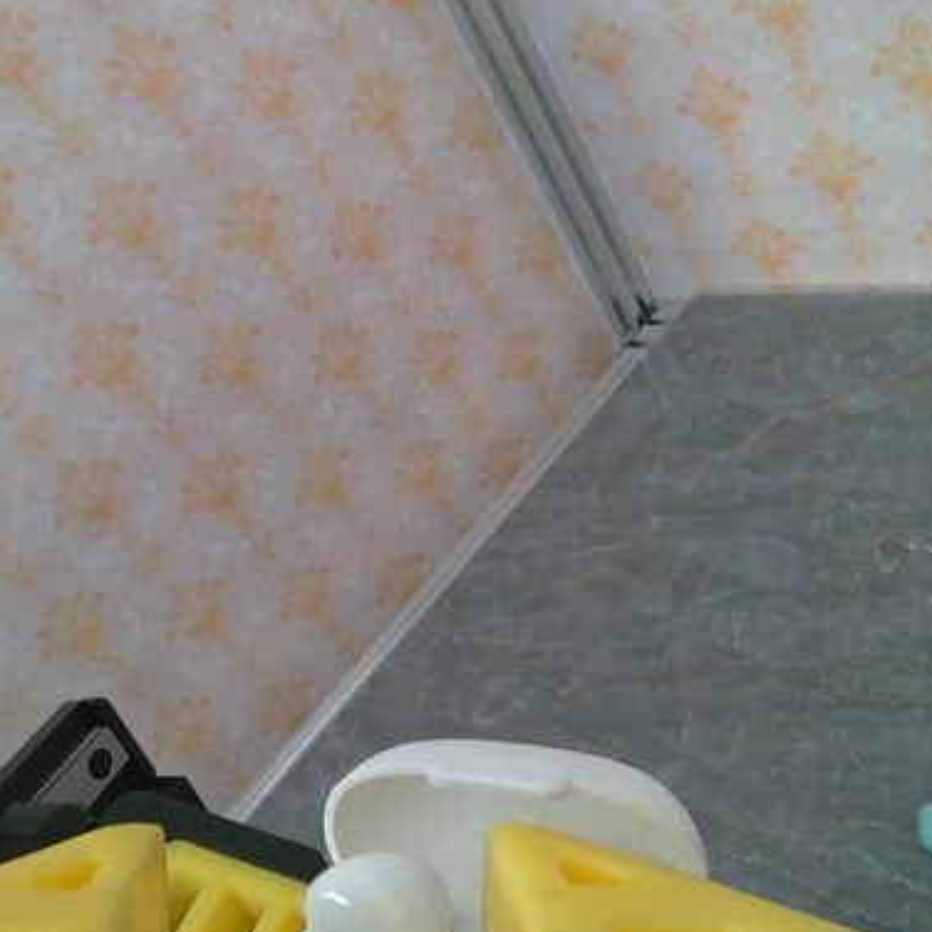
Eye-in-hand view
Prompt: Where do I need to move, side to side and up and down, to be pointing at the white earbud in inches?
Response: right 0.2 inches, down 0.5 inches

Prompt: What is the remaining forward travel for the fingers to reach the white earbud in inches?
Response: 0.2 inches

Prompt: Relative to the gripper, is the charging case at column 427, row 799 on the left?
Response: no

